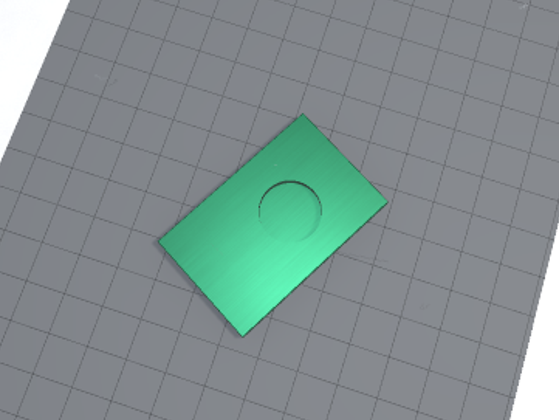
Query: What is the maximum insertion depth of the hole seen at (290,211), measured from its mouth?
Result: Approximately 0.2 in.
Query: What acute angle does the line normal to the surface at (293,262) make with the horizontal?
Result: Approximately 90°.
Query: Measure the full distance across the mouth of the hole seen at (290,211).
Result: Approximately 1.1 in.
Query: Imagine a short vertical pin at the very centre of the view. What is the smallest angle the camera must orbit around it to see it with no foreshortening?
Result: Approximately 80°.
